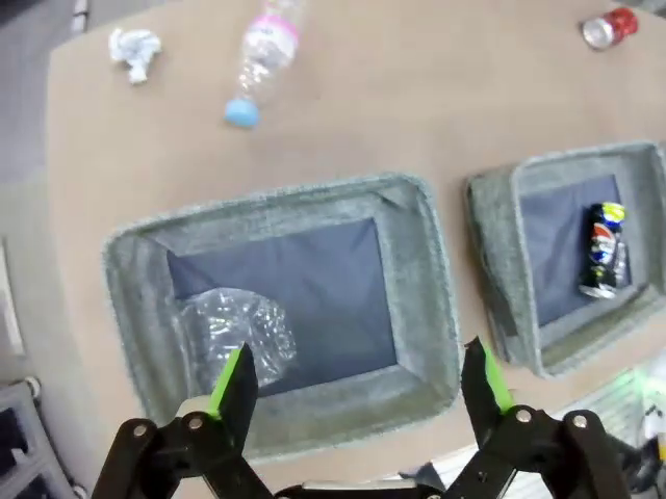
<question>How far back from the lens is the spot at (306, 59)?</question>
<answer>36.7 centimetres</answer>
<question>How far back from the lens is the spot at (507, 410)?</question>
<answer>9.7 centimetres</answer>
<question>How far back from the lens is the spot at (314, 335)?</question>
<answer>36.8 centimetres</answer>
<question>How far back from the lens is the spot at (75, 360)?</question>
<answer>114.0 centimetres</answer>
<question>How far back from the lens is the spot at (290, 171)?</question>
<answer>36.8 centimetres</answer>
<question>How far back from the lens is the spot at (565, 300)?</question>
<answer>40.2 centimetres</answer>
